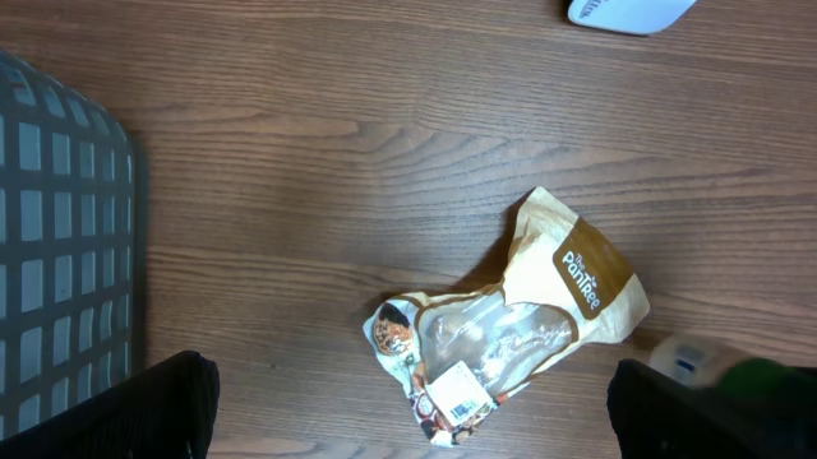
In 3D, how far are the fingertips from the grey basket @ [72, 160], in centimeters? 25.3 cm
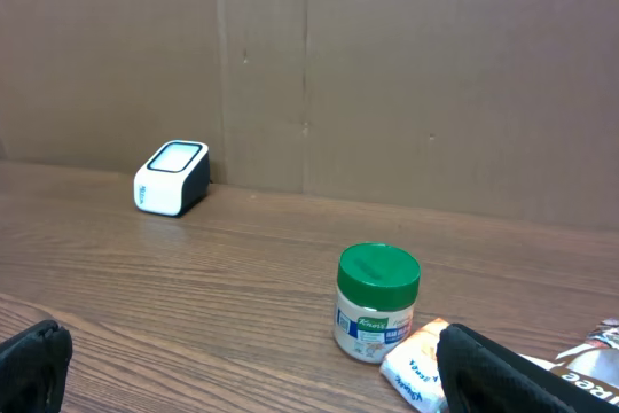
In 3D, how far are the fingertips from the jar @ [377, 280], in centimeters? 21.6 cm
